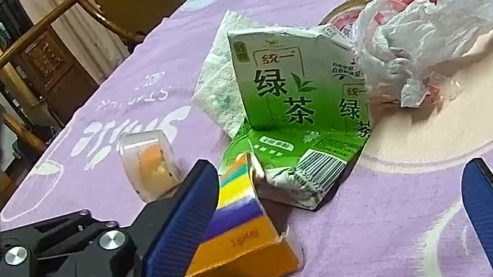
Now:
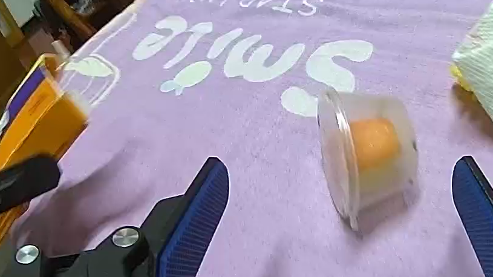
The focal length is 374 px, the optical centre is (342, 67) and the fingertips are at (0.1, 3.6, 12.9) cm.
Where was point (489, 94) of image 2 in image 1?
[214, 114]
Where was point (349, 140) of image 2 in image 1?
[137, 164]
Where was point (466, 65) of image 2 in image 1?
[200, 101]
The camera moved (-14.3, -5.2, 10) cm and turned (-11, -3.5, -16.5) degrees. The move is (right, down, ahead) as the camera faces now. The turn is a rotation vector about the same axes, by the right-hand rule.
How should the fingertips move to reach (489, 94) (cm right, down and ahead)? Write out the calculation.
Match in image 1: (214, 114)
Lens distortion: too large to triangulate
Depth by eye ≈ 16.6 cm
Right of the camera ≈ 6.9 cm
Down from the camera ≈ 1.3 cm
From the fingertips = (right, down, depth) - fingertips = (6.9, 1.3, 16.6) - (0.1, 3.6, 12.9) = (6.8, -2.3, 3.7) cm
Would closing now pinch that exact spot? no
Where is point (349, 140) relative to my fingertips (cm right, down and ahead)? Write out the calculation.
Match in image 1: (137, 164)
Lens distortion: too large to triangulate
Depth by eye ≈ 13.3 cm
Right of the camera = (x - centre x) × depth / focal length = (349 - 342) × 13.3 / 374 = 0.2 cm
Down from the camera = (y - centre y) × depth / focal length = (140 - 67) × 13.3 / 374 = 2.6 cm
From the fingertips = (right, down, depth) - fingertips = (0.2, 2.6, 13.3) - (0.1, 3.6, 12.9) = (0.1, -1.0, 0.4) cm
Would closing now pinch that exact spot? maybe
